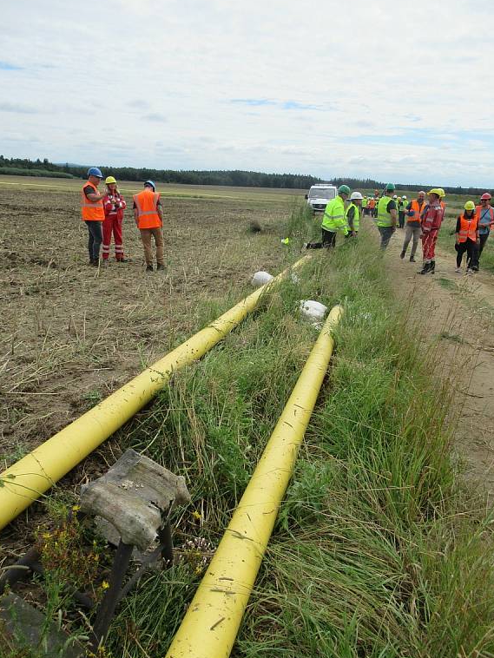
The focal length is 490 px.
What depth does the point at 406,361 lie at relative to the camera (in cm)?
469

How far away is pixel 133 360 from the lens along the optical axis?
15.0 ft

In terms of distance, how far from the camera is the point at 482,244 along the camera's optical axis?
13.5 meters

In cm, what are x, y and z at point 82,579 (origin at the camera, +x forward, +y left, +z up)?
(219, 74, -112)

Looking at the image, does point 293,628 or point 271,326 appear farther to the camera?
point 271,326

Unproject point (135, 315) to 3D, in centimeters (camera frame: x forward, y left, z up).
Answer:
(610, 139, 17)

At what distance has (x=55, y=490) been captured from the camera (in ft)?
9.05

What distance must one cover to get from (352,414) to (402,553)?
1310 mm

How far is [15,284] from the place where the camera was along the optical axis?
7585 millimetres

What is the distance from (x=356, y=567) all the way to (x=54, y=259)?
29.4 ft

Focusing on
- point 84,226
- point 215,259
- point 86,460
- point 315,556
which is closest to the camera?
point 315,556

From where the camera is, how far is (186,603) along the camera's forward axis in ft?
7.31

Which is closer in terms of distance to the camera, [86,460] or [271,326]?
[86,460]

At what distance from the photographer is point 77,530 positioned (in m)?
2.34

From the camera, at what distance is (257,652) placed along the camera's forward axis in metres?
1.99

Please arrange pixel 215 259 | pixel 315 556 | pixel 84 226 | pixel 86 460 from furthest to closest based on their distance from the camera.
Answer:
pixel 84 226
pixel 215 259
pixel 86 460
pixel 315 556

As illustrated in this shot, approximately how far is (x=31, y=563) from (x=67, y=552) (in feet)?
0.62

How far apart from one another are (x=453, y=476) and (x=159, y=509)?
1.84 m

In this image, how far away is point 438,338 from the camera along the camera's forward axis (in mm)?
4263

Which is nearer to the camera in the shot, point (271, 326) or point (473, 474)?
point (473, 474)

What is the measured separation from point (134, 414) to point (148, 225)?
6.77 m

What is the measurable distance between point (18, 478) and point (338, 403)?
2.32 meters

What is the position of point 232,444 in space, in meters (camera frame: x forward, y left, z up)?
(3.14, 0.09, -0.74)
